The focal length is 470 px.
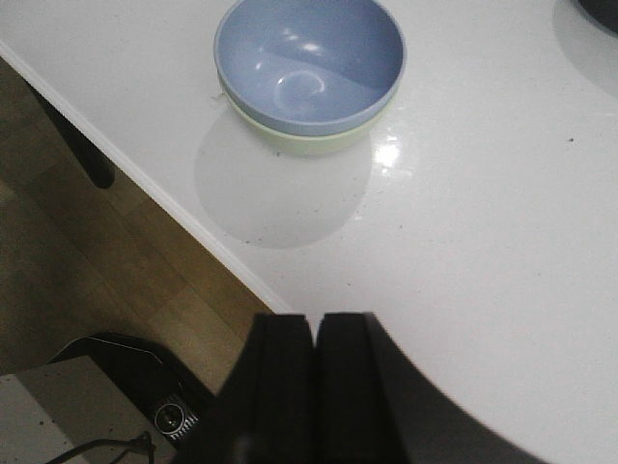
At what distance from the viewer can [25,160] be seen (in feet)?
4.054

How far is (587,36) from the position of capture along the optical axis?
0.448 metres

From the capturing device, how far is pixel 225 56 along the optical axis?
0.345 metres

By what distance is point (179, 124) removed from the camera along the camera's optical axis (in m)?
0.392

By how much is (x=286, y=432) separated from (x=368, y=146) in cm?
33.5

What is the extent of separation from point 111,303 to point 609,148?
1.017m

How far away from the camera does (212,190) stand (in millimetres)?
368

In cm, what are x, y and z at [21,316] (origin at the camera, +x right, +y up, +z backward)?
(-63.8, -21.5, -107.8)

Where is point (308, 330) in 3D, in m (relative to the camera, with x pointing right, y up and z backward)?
(0.001, -0.023, -0.100)

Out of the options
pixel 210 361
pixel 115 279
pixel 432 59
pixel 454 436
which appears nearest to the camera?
pixel 454 436

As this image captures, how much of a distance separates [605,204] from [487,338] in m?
0.152

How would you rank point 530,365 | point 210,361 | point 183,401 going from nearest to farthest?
point 530,365
point 183,401
point 210,361

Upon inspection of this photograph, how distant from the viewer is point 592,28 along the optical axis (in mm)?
453

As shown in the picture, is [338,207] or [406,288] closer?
[406,288]

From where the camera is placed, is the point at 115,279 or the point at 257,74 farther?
the point at 115,279

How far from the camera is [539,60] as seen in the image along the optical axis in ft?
1.423

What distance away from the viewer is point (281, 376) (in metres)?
0.084

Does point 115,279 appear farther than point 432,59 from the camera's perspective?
Yes

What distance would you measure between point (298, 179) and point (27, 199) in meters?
1.068

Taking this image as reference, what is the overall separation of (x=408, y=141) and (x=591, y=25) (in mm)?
230

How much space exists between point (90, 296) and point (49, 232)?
7.86 inches

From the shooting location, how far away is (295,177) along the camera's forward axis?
0.375m

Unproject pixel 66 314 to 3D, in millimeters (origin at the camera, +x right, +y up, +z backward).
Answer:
(-541, -212, -1083)
